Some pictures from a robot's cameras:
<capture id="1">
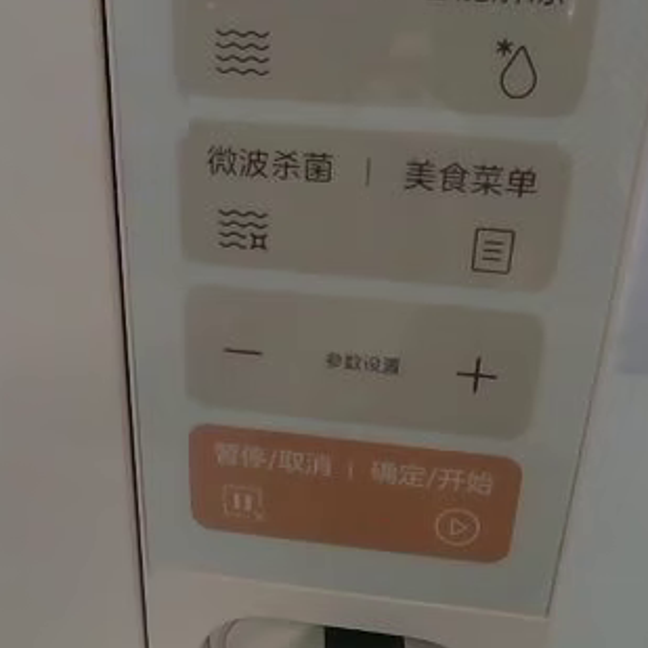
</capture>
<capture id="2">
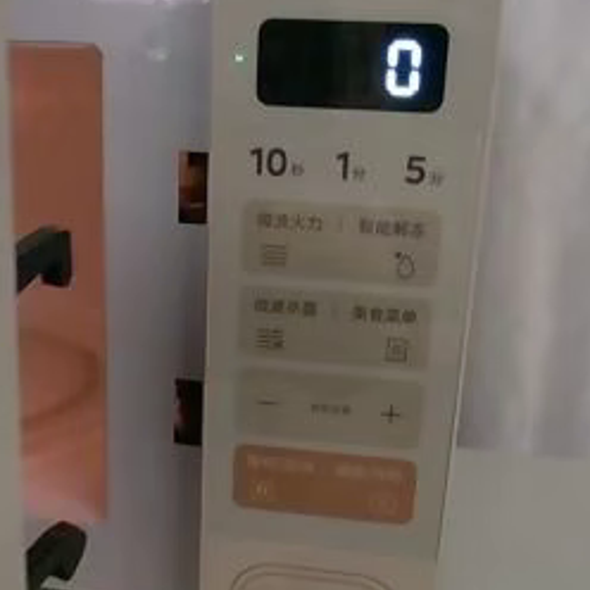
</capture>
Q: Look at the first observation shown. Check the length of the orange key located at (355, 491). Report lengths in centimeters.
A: 5.8 centimeters
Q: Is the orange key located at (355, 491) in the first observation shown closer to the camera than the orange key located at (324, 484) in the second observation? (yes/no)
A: yes
